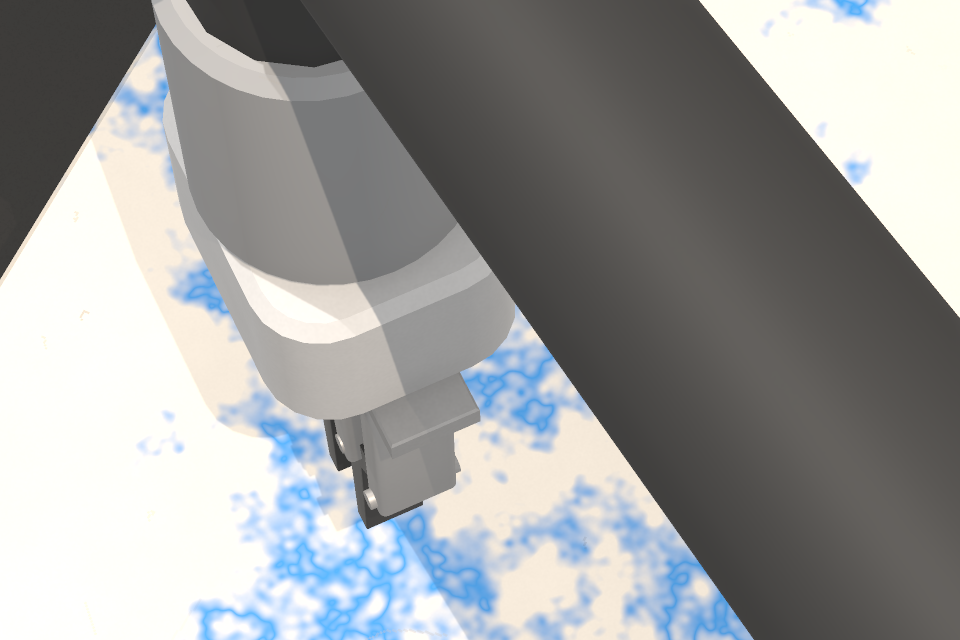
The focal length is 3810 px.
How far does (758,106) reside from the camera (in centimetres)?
52.3

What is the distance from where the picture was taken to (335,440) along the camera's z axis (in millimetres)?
865

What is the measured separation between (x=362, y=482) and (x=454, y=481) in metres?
0.030

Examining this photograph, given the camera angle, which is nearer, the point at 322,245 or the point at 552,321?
the point at 552,321

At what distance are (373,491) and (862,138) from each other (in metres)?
0.257

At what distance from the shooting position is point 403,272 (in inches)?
28.95

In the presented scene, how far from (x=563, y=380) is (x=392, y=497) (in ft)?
0.606

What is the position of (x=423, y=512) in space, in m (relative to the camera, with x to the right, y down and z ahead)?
(-0.015, 0.049, 0.978)

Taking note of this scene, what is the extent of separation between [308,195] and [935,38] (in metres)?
0.378

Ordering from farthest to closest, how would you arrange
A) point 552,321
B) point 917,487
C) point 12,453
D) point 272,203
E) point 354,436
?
point 12,453
point 354,436
point 272,203
point 552,321
point 917,487

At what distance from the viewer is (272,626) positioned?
0.965 meters

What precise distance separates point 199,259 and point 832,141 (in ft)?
0.568

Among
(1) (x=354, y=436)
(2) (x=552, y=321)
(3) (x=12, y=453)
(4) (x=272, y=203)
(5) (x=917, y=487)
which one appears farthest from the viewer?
(3) (x=12, y=453)

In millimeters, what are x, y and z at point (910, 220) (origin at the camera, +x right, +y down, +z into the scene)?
(115, -26, 1014)

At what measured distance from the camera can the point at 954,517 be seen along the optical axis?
0.467m

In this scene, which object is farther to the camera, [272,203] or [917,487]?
[272,203]

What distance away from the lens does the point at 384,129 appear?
2.247 feet

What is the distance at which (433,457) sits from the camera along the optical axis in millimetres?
807

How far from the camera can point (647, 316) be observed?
19.75 inches

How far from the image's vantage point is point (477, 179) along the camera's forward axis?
0.532m

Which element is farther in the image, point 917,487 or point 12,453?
point 12,453

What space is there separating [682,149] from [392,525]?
473 millimetres

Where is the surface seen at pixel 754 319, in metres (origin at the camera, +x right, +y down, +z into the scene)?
(0.035, 0.000, 0.492)
